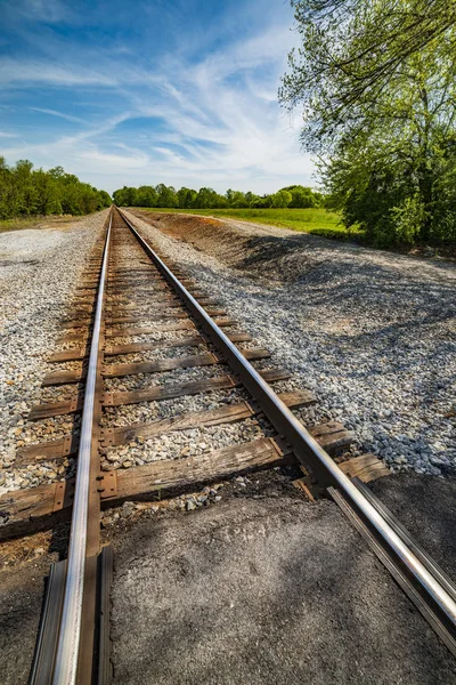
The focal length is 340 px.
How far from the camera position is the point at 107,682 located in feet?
4.33

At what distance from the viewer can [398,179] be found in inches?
531

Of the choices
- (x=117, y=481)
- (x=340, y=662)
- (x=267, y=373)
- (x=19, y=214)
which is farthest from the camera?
(x=19, y=214)

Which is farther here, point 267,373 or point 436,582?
point 267,373

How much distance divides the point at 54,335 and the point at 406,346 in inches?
194

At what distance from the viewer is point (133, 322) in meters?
5.47

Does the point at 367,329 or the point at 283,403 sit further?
the point at 367,329

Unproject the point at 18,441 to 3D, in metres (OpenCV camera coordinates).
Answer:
(-1.72, 0.81, 2.83)

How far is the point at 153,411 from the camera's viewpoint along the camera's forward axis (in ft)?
10.6

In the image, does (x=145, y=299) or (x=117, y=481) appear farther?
(x=145, y=299)

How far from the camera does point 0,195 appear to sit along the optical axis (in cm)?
3966

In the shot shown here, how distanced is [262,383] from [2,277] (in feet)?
29.9

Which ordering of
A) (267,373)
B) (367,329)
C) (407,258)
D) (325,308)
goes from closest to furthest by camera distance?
(267,373) < (367,329) < (325,308) < (407,258)

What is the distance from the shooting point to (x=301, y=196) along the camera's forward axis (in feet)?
255

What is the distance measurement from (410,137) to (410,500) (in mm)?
14564

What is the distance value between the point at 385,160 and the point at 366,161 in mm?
738

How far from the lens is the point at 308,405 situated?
3.28 m

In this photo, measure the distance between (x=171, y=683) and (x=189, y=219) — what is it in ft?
101

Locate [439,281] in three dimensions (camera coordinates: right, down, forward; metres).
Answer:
(4.73, -1.36, 7.71)

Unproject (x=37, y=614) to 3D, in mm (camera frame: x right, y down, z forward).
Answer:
(-873, 1243, 1577)

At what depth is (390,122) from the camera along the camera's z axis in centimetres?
1227

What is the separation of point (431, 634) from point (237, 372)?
261cm

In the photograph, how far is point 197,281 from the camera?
26.9 feet
